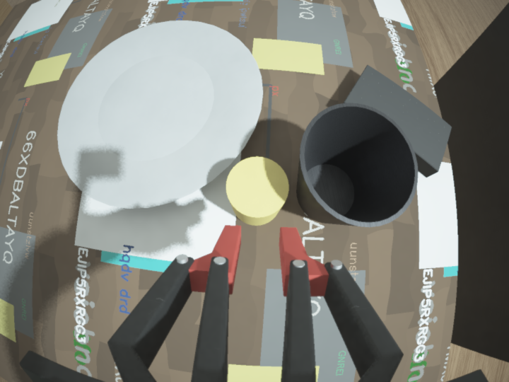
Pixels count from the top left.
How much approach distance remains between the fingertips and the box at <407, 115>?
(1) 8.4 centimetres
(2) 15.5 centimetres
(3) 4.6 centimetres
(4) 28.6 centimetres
(2) 15.5 centimetres
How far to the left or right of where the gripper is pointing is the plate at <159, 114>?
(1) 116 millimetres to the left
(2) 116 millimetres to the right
(1) 116 millimetres to the left
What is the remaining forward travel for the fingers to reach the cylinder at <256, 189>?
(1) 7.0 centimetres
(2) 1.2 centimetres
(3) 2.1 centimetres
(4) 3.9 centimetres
(1) 7.0 centimetres
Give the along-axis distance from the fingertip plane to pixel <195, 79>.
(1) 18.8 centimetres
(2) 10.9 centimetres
(1) 18.8 centimetres
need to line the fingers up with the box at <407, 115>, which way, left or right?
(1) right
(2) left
(1) right
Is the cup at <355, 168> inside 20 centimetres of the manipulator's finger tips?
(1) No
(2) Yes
(2) Yes
